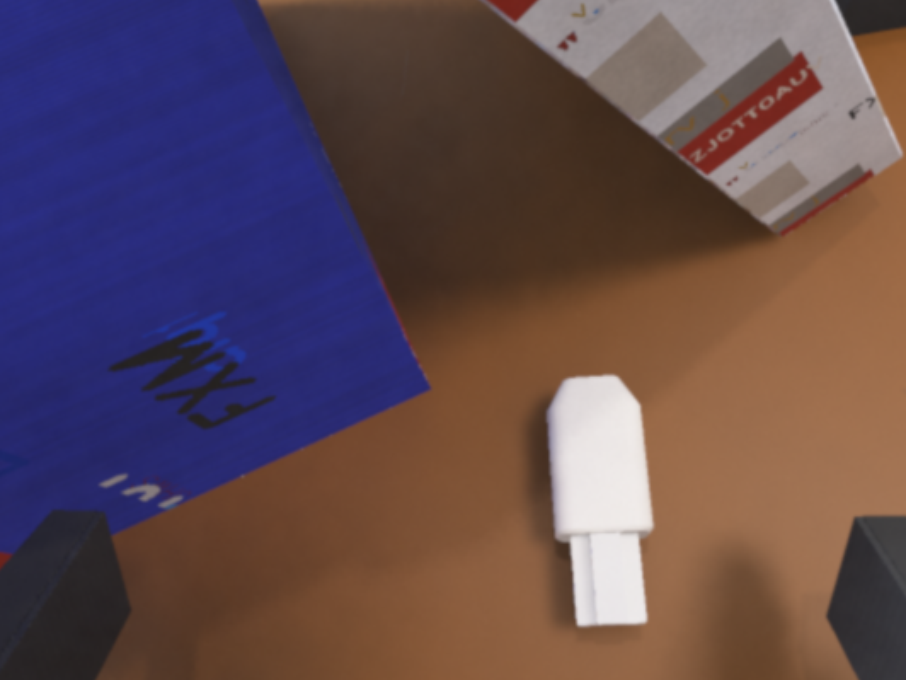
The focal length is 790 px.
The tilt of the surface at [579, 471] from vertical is 90°.
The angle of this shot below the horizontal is 67°.
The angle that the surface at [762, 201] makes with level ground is 90°.
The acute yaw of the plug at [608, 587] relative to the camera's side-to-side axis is 89°.
